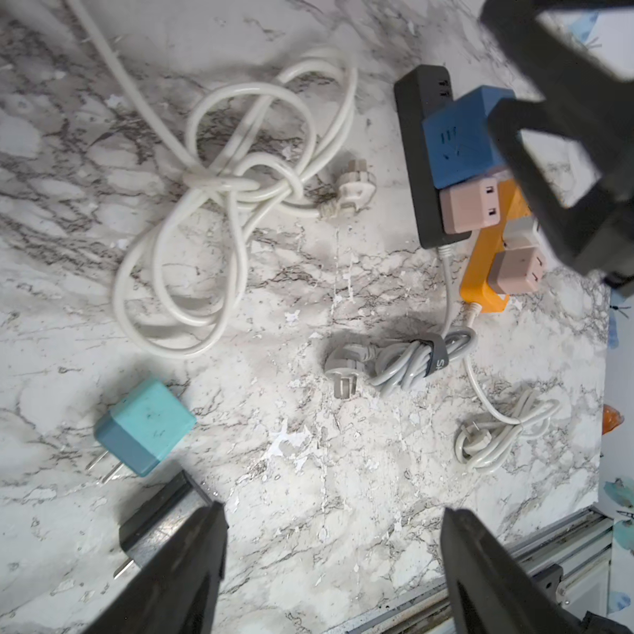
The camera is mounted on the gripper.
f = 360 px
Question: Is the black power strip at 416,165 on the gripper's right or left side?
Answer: right

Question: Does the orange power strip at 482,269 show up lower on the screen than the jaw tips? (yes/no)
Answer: no

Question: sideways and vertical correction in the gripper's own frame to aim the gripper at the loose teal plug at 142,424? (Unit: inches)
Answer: left: 4.6 in, down: 2.6 in

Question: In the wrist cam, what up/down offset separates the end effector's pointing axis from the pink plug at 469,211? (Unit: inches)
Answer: up: 1.0 in

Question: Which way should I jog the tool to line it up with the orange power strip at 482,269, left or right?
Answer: right

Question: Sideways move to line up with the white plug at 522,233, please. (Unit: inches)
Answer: right: 8.3 in

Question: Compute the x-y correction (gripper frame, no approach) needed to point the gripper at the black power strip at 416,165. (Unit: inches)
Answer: right: 3.4 in, up: 2.3 in

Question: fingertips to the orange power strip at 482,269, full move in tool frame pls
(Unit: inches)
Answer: right: 6.8 in, down: 1.8 in, forward: 12.9 in

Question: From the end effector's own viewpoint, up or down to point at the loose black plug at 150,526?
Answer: down

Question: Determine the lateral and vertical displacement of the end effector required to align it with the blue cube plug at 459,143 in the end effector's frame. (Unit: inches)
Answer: right: 4.4 in, up: 3.1 in

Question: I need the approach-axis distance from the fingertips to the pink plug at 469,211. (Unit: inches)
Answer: approximately 10.7 in

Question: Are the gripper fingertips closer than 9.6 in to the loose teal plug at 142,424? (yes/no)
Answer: yes

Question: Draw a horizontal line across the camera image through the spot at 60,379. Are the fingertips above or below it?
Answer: below

